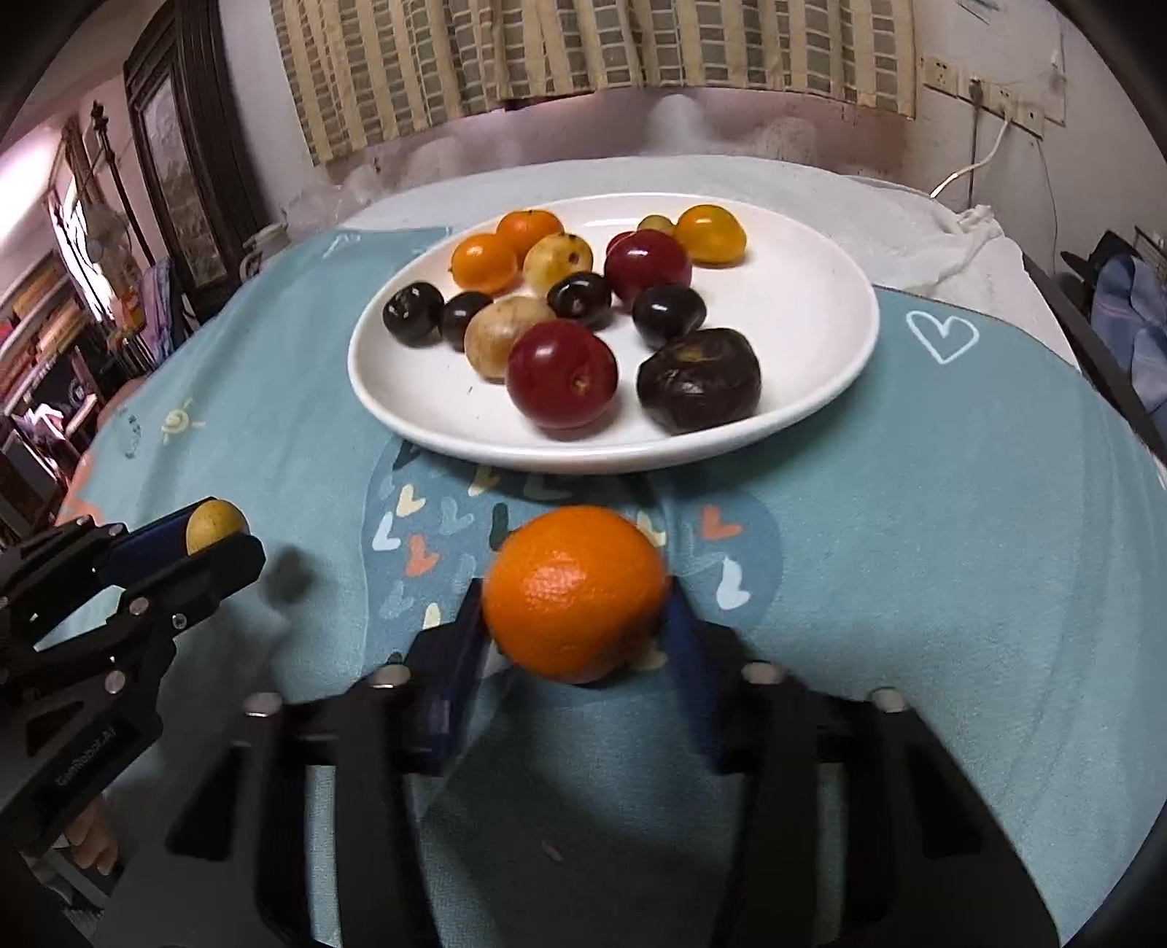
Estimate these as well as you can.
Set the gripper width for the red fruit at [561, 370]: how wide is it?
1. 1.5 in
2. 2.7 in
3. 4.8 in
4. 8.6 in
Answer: 1
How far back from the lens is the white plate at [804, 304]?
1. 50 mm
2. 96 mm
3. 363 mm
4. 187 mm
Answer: 4
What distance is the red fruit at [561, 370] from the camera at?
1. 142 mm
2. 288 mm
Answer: 1
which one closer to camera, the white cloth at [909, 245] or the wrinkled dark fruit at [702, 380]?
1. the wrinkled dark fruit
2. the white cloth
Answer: 1
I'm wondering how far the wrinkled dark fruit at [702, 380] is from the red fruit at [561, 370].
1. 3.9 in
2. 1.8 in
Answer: 2
